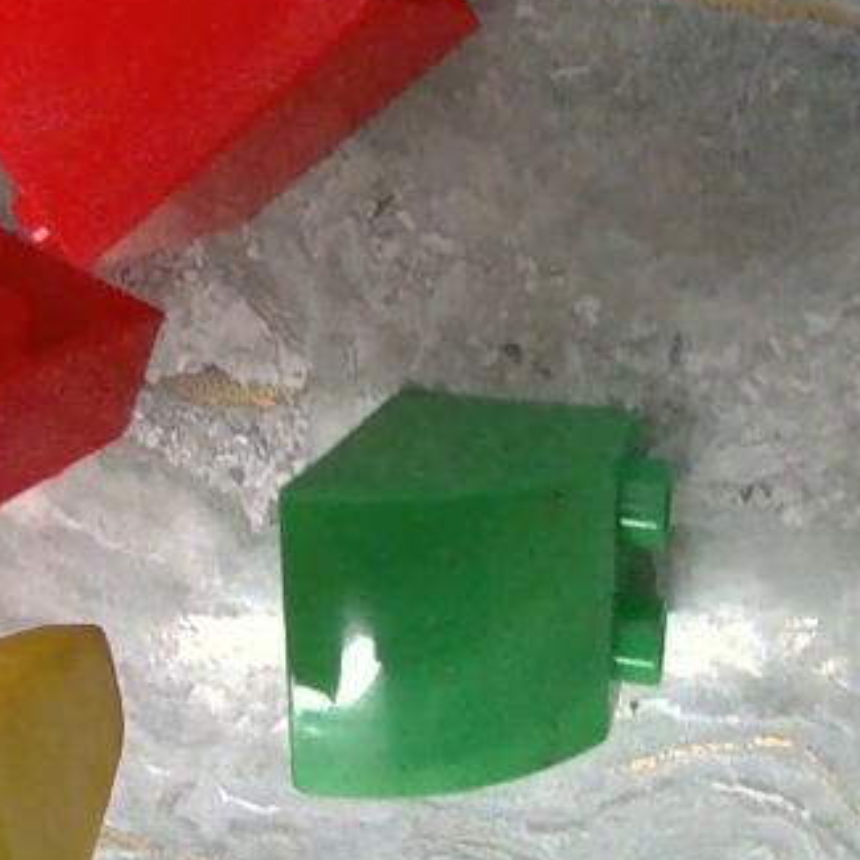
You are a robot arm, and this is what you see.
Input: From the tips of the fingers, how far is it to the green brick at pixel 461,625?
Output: 0.6 centimetres
